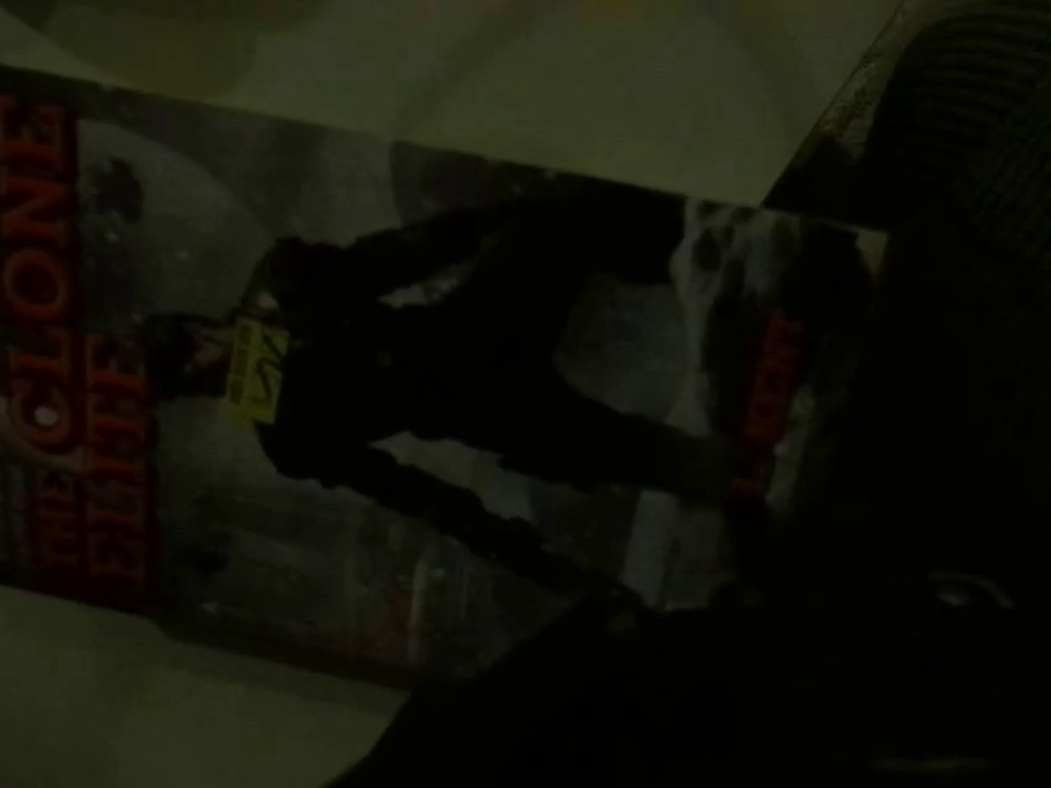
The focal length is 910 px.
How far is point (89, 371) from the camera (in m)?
0.18
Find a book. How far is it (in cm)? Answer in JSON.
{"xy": [389, 394], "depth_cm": 17.5}
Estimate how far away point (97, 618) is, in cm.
22.8
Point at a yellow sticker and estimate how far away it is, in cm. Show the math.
Pixel: (262, 340)
Opposite edges: (248, 418), (263, 324)
Span in pixels = √((263 - 248)² + (418 - 324)²) = 95 px
Real span ≈ 1.9 cm
Distance from the camera = focal length × real span / span in pixels = 910 × 1.9 / 95 = 18.2 cm
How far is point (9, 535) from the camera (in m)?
0.19
